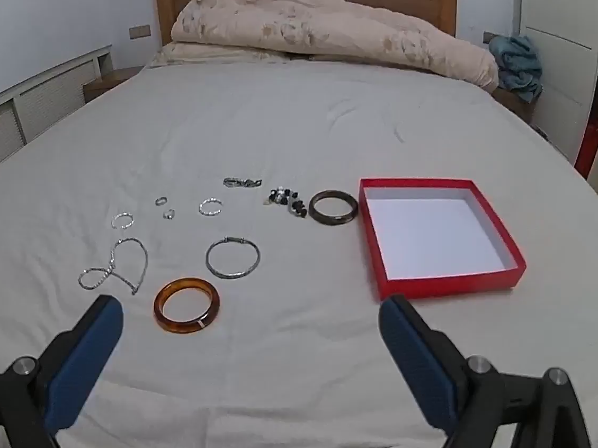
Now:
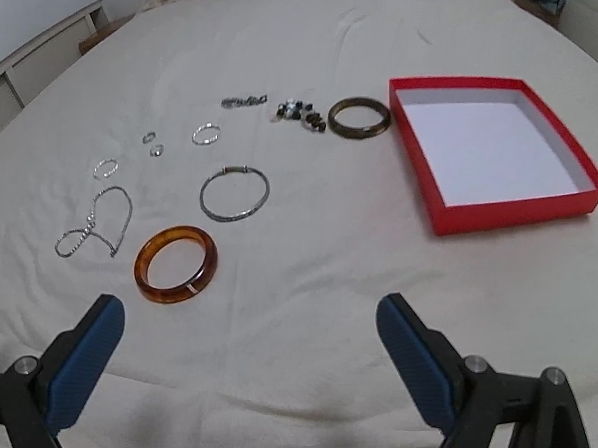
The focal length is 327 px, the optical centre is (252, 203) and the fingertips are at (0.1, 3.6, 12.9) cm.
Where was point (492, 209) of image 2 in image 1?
[427, 283]
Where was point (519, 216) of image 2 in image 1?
[449, 289]
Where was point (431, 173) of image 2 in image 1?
[380, 255]
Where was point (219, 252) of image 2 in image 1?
[221, 300]
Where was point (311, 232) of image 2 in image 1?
[290, 291]
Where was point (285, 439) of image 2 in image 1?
[275, 439]
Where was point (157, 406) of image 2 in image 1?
[171, 412]
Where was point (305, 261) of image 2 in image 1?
[285, 311]
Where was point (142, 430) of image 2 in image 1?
[160, 431]
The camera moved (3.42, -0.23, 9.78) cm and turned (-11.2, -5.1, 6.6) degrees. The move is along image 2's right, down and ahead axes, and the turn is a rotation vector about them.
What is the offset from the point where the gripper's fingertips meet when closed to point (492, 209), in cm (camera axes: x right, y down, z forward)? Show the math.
In image 1: (427, 283)
Lens distortion: too large to triangulate
Depth by eye ≈ 20.6 cm
Right of the camera ≈ 18.9 cm
Down from the camera ≈ 0.5 cm
From the fingertips = (right, down, depth) - fingertips = (18.9, 0.5, 20.6) - (0.1, 3.6, 12.9) = (18.8, -3.1, 7.7) cm
If I closed now, would that point be between the fingertips? no
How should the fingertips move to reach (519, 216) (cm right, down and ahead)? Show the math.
In image 1: (449, 289)
Lens distortion: too large to triangulate
Depth by eye ≈ 20.2 cm
Right of the camera ≈ 22.1 cm
Down from the camera ≈ 1.1 cm
From the fingertips = (right, down, depth) - fingertips = (22.1, 1.1, 20.2) - (0.1, 3.6, 12.9) = (22.0, -2.5, 7.3) cm
If I closed now, would that point be between the fingertips? no
